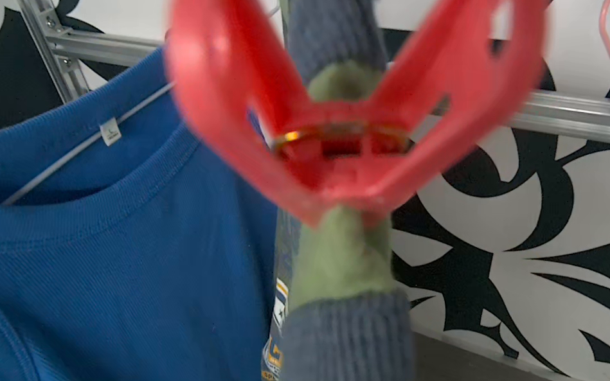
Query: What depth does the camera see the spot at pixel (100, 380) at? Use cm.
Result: 33.8 cm
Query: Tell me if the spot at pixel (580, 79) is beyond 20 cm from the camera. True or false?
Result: true
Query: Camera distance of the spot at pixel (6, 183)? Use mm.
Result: 260 mm
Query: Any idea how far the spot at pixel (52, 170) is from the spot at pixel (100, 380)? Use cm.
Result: 15.1 cm
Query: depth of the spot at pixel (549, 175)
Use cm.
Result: 45.7 cm
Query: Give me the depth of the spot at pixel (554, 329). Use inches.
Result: 22.7 in
